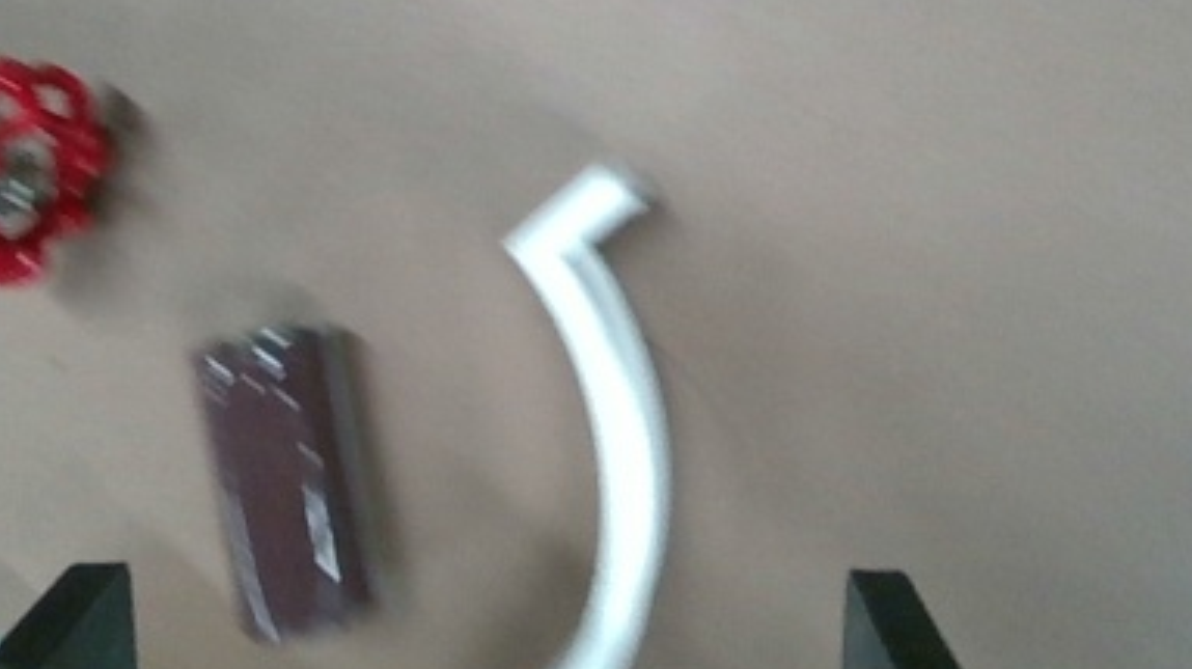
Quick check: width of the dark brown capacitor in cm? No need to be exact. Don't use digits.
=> three centimetres
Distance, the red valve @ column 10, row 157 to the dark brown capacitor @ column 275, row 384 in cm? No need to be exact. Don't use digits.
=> seven centimetres
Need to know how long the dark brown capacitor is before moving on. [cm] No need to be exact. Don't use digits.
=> six centimetres
